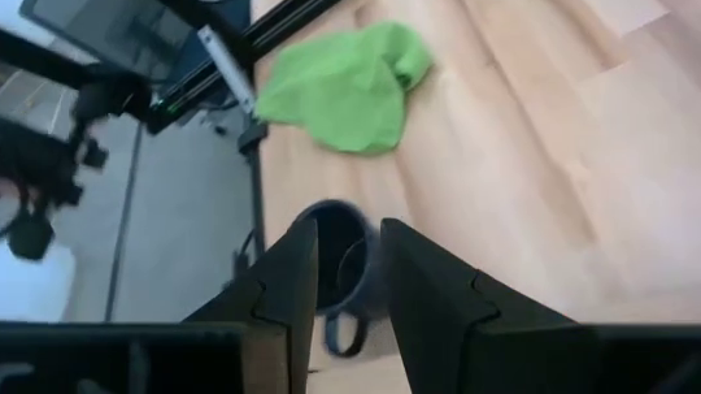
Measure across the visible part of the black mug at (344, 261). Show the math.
Real size ≈ 14.2 cm
Edge pixels: (330, 200), (363, 345)
Size in pixels = √((363 - 330)² + (345 - 200)²) = 149 px
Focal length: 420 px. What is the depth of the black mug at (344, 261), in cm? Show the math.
Distance = focal length · real size / size in pixels = 420 · 14.2 / 149 = 40.0 cm
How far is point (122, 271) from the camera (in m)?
2.321
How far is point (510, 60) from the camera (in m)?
0.431
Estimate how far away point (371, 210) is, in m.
0.455
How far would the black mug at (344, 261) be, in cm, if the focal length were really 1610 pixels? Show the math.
Distance = focal length · real size / size in pixels = 1610 · 14.2 / 149 = 153.4 cm
